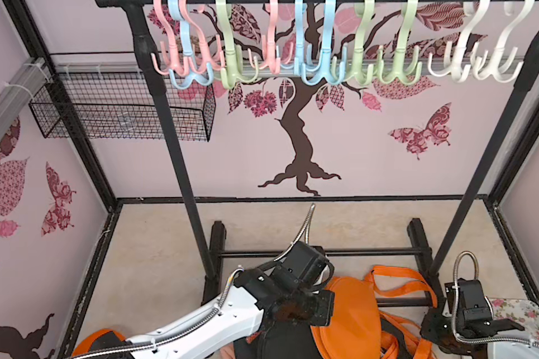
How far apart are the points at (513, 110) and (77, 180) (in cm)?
103.5
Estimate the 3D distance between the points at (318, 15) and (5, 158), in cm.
71.2
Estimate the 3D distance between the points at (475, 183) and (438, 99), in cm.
36.2
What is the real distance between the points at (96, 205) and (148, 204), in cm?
14.8
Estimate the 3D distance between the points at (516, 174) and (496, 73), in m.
0.667
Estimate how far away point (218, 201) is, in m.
1.251
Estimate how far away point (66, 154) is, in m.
1.050
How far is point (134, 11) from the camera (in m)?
0.532
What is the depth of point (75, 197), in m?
1.091
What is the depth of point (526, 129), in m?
1.077
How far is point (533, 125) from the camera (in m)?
1.061
